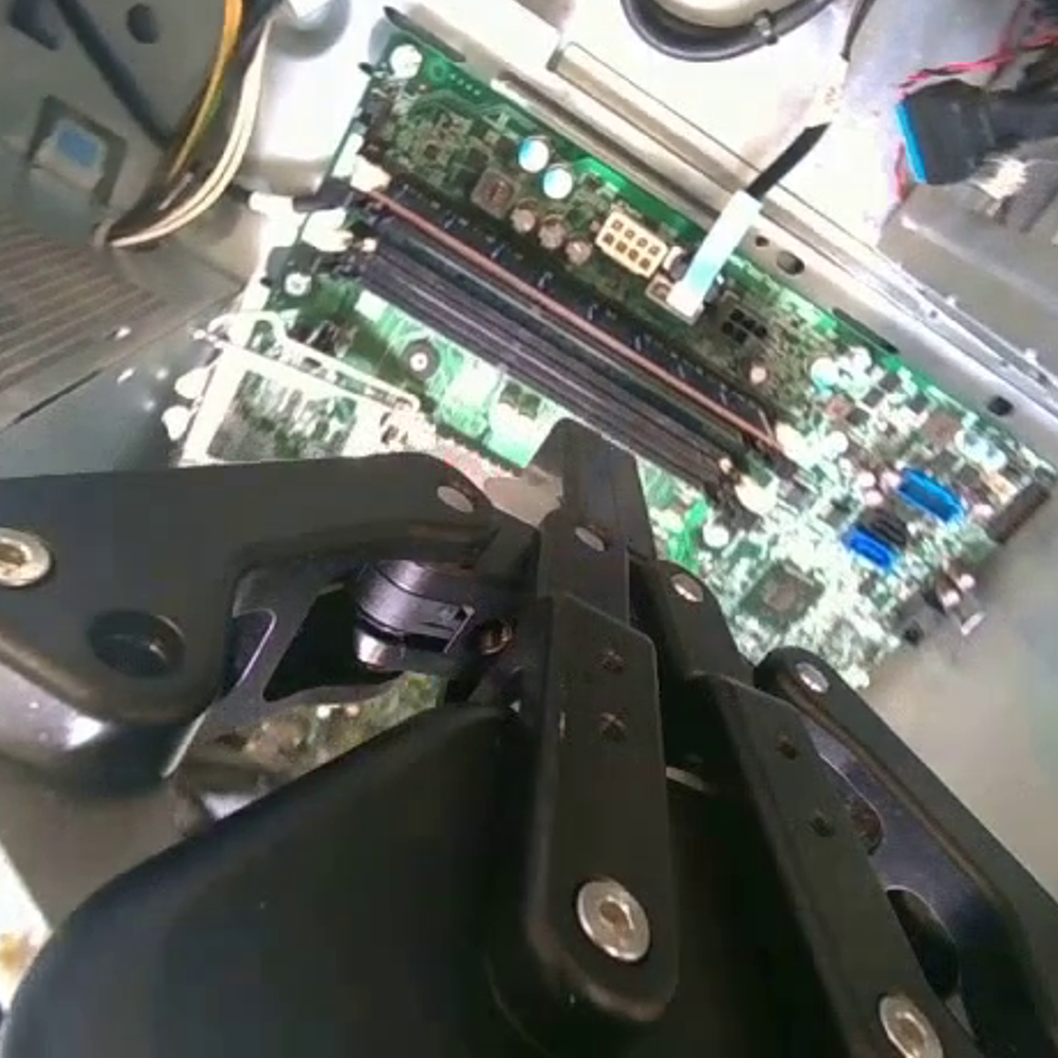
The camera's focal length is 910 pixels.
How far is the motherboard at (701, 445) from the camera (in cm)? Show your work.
Physical span ≈ 23.6 cm
Edges: (301, 242), (973, 583)
Span in the image = √((973 − 301)² + (583 − 242)²) = 754 px
Distance = focal length × physical span / span in the image = 910 × 23.6 / 754 = 28.5 cm
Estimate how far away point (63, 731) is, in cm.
6.4
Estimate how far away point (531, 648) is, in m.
0.09
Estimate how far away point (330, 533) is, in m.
0.10
